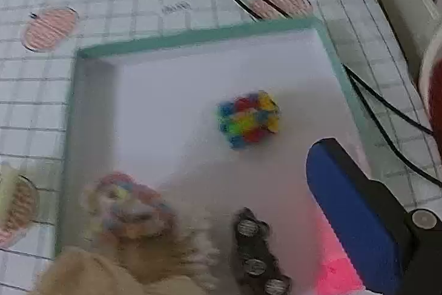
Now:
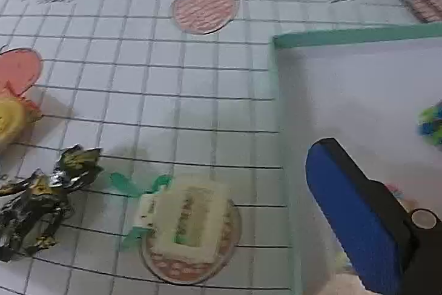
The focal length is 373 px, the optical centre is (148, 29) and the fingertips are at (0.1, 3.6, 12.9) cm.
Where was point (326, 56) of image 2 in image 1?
[136, 62]
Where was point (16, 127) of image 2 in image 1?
out of view
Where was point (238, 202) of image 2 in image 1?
[39, 186]
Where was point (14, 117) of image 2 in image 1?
out of view
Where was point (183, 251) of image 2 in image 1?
out of view
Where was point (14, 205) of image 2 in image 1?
out of view
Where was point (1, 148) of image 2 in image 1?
out of view
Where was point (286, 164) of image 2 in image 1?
[71, 156]
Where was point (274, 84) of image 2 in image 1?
[71, 91]
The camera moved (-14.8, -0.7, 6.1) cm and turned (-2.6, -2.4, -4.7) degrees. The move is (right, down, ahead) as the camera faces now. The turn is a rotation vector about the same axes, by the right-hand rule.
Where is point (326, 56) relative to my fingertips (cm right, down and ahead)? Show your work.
In image 1: (136, 62)
Lens distortion: too large to triangulate
Estimated depth ≈ 28.8 cm
Right of the camera ≈ 15.0 cm
Down from the camera ≈ 2.2 cm
From the fingertips = (right, down, depth) - fingertips = (15.0, 2.2, 28.8) - (0.1, 3.6, 12.9) = (14.9, -1.4, 15.9) cm
Is that point where the fingertips would close? no
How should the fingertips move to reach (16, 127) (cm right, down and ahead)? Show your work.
In image 1: out of view, so can't triangulate
Estimated depth ≈ 26.4 cm
Right of the camera ≈ -10.0 cm
Down from the camera ≈ 7.4 cm
From the fingertips = (right, down, depth) - fingertips = (-10.0, 7.4, 26.4) - (0.1, 3.6, 12.9) = (-10.1, 3.8, 13.5) cm
Is that point where the fingertips would close? no
